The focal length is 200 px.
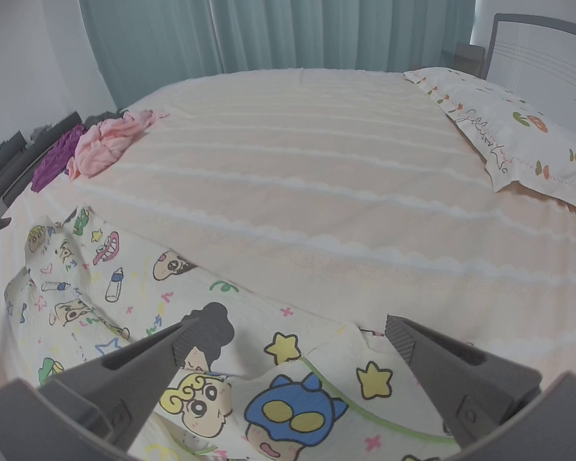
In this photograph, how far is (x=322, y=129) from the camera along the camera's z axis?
1.063ft

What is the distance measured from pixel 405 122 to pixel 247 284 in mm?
418

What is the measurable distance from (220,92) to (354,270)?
2.491 feet

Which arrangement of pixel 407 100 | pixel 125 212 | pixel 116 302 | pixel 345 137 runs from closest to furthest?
pixel 116 302 < pixel 125 212 < pixel 345 137 < pixel 407 100

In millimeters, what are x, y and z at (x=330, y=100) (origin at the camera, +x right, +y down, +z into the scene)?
(108, -329, 437)

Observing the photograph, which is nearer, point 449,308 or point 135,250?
point 449,308

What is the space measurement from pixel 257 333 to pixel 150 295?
4.14 inches

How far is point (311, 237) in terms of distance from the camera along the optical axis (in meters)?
0.180

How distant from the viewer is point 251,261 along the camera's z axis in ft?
0.544

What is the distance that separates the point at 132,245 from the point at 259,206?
0.153 meters

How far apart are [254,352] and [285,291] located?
1.93 inches

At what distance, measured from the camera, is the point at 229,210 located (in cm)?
21.1

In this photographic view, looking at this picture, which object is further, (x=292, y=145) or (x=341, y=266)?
(x=292, y=145)

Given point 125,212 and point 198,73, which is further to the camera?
point 198,73

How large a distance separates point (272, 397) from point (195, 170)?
0.289 m

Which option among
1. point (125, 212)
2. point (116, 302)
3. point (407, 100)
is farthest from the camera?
point (407, 100)

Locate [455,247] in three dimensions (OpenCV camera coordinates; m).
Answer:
(0.163, 0.018, 0.157)

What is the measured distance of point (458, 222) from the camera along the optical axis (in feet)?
0.571

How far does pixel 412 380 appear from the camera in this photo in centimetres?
8.5

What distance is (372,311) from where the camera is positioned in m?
0.132

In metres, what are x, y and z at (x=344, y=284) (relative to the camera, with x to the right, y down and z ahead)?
(0.043, 0.042, 0.147)

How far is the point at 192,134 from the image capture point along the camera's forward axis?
14.57 inches

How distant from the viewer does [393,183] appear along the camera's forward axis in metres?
0.220
